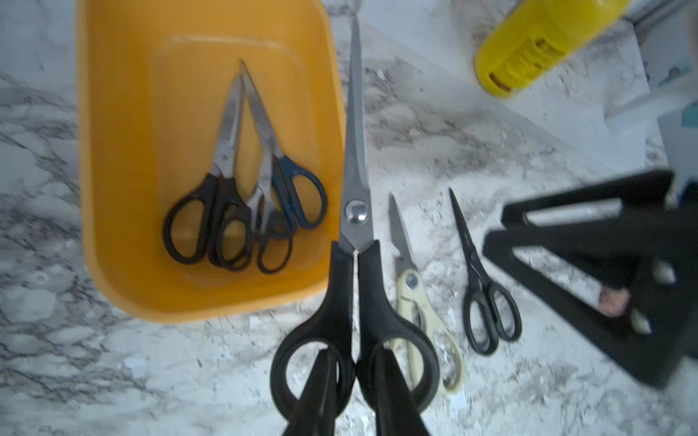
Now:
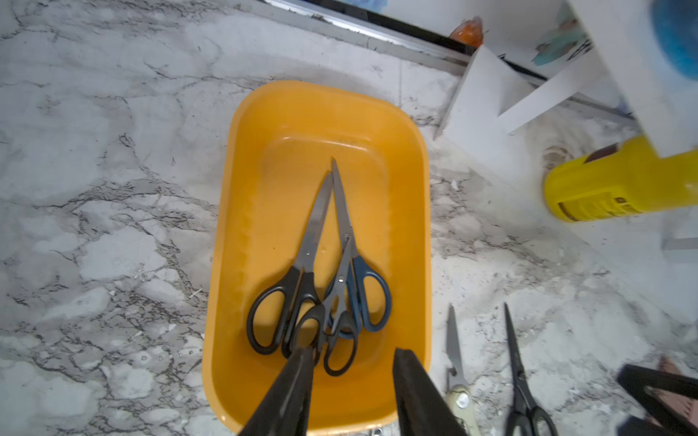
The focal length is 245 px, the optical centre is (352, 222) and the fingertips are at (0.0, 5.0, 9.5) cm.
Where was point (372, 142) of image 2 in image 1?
[282, 37]
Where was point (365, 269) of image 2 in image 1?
[293, 169]
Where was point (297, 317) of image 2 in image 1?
[221, 223]
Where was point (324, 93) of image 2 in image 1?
out of view
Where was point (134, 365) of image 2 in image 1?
[30, 286]
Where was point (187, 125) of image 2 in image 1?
[53, 27]
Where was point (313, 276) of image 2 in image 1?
[234, 181]
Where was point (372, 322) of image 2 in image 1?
[308, 220]
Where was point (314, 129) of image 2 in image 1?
[211, 26]
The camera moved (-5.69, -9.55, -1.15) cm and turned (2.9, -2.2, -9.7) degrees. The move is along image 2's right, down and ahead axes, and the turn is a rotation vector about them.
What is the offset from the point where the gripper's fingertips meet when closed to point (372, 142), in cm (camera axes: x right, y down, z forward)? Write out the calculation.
In image 1: (282, 37)
Lens distortion: small
Corrected for the turn = (282, 37) rotated by (-2.9, 2.2, 9.7) degrees = (324, 49)
Disparity in y = 49 - 142 = -93 px
Pixels from centre = 49 - 222 = -173 px
Depth = (focal length * move down - pixels from centre * move ahead) / disparity = (245 * (-9.55) - (-173) * (-1.15)) / (-93) = (-2339.75 - 198.95) / (-93) = -2538.7 / (-93) = 27.3 cm
Right of the camera ~ 2.2 cm
Down from the camera ~ -8.3 cm
Offset = (right, down, depth) - fingertips = (2.2, -8.3, 27.3) - (0.0, 5.0, 9.5) = (2.2, -13.3, 17.8) cm
Is that point where the fingertips would close? no
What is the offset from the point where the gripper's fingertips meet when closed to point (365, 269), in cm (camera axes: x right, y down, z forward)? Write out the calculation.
In image 1: (293, 169)
Lens distortion: small
Corrected for the turn = (293, 169) rotated by (-2.9, 2.2, 9.7) degrees = (312, 174)
Disparity in y = 174 - 269 = -95 px
Pixels from centre = 174 - 222 = -48 px
Depth = (focal length * move down - pixels from centre * move ahead) / disparity = (245 * (-9.55) - (-48) * (-1.15)) / (-95) = (-2339.75 - 55.2) / (-95) = -2394.95 / (-95) = 25.2 cm
Right of the camera ~ 1.3 cm
Down from the camera ~ 4.6 cm
Offset = (right, down, depth) - fingertips = (1.3, 4.6, 25.2) - (0.0, 5.0, 9.5) = (1.3, -0.4, 15.7) cm
Is that point where the fingertips would close? no
